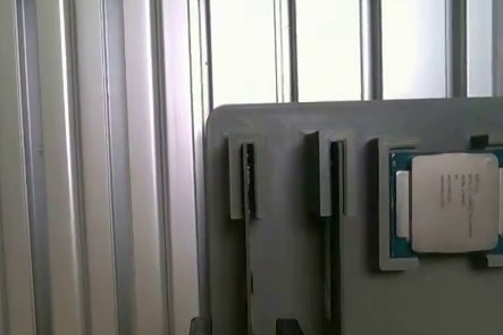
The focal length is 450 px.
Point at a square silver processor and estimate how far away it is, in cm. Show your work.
Position in the image: (453, 204)
Edge pixels: (454, 153), (454, 252)
Span in pixels = 252 - 153 = 99 px
Physical span: about 4.2 cm
Distance from the camera = focal length * physical span / span in pixels = 450 * 4.2 / 99 = 19.1 cm
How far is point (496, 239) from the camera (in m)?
0.19
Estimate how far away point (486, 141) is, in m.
0.19
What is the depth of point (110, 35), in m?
0.21
